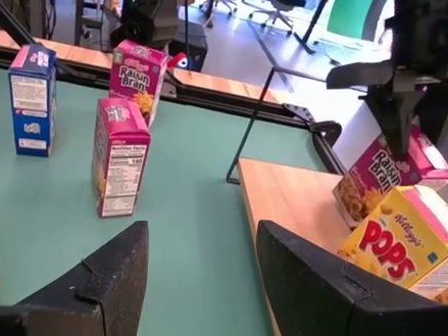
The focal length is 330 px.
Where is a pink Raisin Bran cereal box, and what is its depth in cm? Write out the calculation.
Pixel: (139, 61)
Edges: (111, 77), (160, 88)
Size in pixels = sqrt((160 - 111)^2 + (88 - 77)^2) = 50 px
Physical size: about 7.8 cm
Depth = focal length * physical size / size in pixels = 330 * 7.8 / 50 = 51.5 cm
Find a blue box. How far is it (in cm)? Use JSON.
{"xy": [33, 70], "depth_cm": 37.2}
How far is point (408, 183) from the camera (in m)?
0.342
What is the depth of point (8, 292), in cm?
30.3
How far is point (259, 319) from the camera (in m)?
0.344
